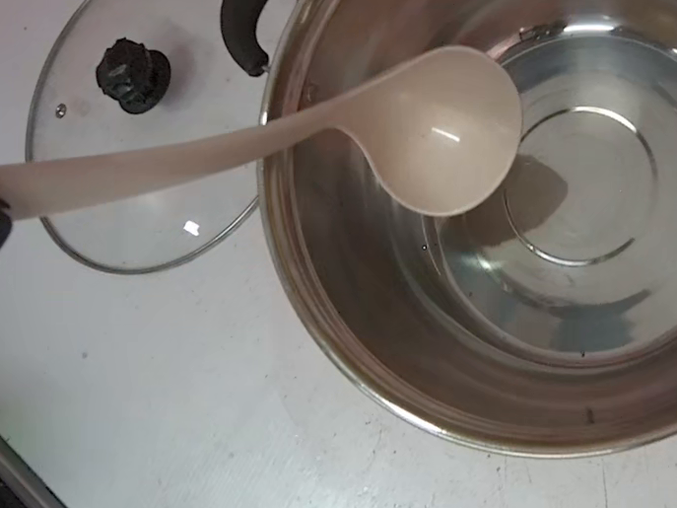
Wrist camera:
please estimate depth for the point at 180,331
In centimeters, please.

Approximately 47.5 centimeters.

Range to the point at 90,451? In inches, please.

Approximately 19.3 inches.

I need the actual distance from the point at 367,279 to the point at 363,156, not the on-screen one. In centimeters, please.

Approximately 7.2 centimeters.

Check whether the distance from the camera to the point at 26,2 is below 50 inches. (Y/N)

Y.

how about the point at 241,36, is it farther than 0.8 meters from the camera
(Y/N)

N.

